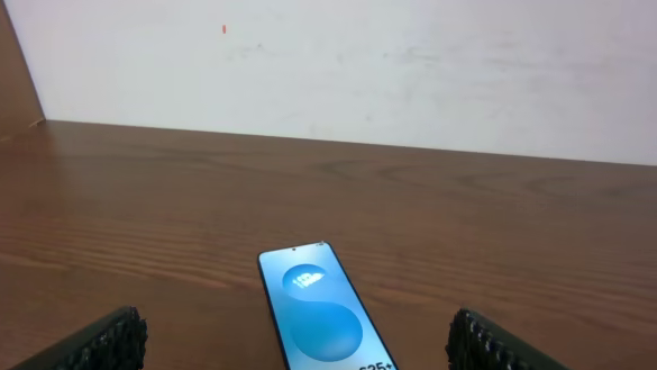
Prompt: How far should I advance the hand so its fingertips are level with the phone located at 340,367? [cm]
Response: 10.7 centimeters

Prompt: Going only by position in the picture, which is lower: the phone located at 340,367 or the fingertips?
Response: The phone located at 340,367

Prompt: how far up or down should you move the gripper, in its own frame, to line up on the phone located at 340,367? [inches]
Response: Down 5.8 inches

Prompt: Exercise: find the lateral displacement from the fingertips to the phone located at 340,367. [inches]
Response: Right 1.1 inches

